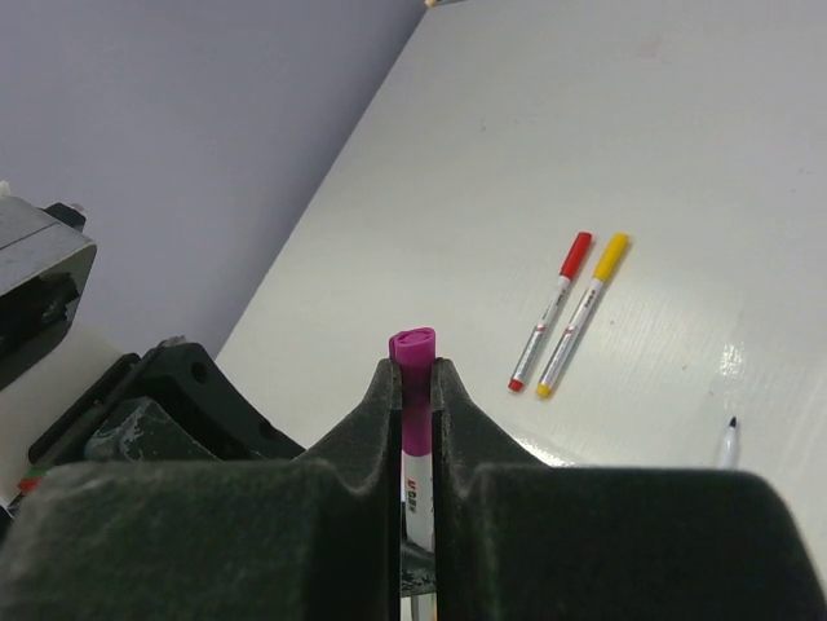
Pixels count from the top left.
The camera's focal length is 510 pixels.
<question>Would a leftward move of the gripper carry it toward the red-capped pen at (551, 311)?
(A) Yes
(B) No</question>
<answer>B</answer>
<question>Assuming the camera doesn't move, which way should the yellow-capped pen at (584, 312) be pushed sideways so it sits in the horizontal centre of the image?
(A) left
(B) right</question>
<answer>A</answer>
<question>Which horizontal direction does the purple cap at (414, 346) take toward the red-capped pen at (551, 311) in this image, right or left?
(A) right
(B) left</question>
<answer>A</answer>
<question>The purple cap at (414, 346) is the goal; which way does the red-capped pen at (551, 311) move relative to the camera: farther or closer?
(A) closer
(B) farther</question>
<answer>A</answer>
